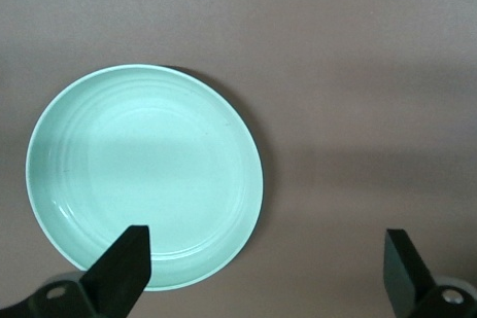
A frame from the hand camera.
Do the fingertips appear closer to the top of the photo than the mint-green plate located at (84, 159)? No.
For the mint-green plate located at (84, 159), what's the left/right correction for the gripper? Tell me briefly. About 0.174 m left.
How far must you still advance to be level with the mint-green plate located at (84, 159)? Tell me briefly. Approximately 0.188 m.
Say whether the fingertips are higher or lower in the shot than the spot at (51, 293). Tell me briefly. In the shot, the fingertips appear higher than the spot at (51, 293).
